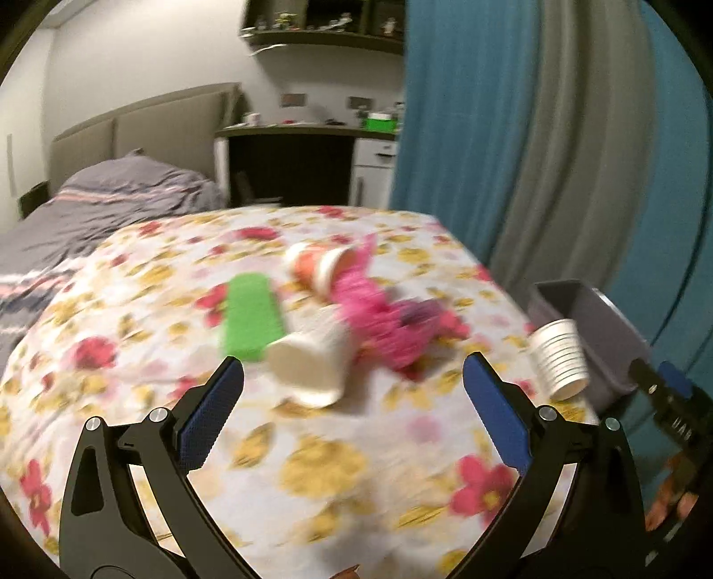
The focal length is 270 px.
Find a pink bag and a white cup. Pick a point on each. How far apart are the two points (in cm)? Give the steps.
Pink bag: pixel (383, 321), depth ≈ 22.8 cm
White cup: pixel (312, 365), depth ≈ 19.4 cm
Difference across the image ≈ 6.3 cm
Depth difference = 22.8 - 19.4 = 3.4 cm
Total distance = √(difference across the image² + depth difference²) = √(6.3² + 3.4²) = 7.2 cm
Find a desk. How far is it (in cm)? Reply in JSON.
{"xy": [290, 147], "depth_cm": 135.8}
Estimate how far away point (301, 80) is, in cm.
141.0
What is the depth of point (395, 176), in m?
1.29
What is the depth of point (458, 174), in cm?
76.1
